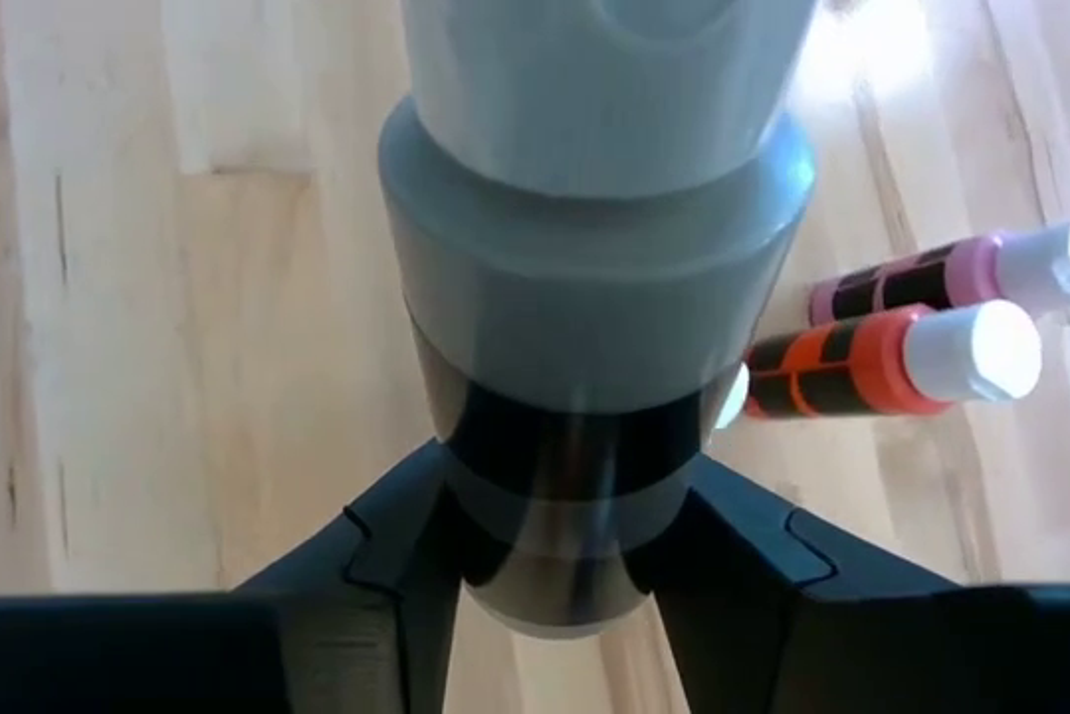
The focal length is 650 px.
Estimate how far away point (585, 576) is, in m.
0.08
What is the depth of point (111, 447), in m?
0.19
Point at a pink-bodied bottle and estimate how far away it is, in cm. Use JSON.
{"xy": [1053, 268], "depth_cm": 18.9}
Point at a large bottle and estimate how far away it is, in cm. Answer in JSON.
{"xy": [595, 157], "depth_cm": 4.2}
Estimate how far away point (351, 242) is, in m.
0.22
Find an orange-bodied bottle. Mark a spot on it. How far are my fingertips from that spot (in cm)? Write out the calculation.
Where the fingertips would meet: at (563, 462), depth ≈ 10.9 cm
Orange-bodied bottle: at (908, 359), depth ≈ 18.7 cm
Forward = object depth - fingertip depth = 18.7 - 10.9 = 7.8 cm
Right of the fingertips ≈ 10.8 cm
Down from the fingertips ≈ -1.6 cm
Total distance = √(forward² + right² + down²) = √(7.8² + 10.8² + (-1.6)²) = 13.4 cm
